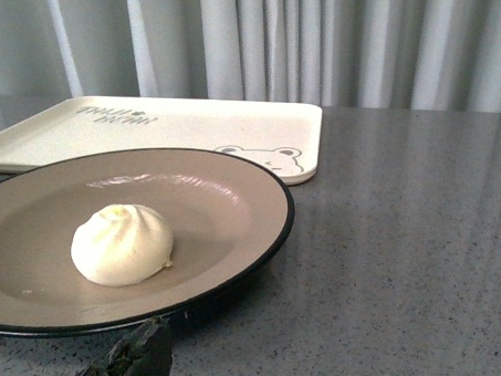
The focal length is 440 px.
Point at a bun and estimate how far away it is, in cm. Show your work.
Pixel: (122, 244)
Endpoints: (71, 245), (173, 245)
Apparent size = 173 − 71 = 102 px
True size ≈ 5.8 cm
Distance from the camera = focal length × true size / apparent size = 440 × 5.8 / 102 = 25.0 cm
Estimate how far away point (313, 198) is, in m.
0.42
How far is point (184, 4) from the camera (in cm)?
67.3
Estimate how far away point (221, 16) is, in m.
0.65
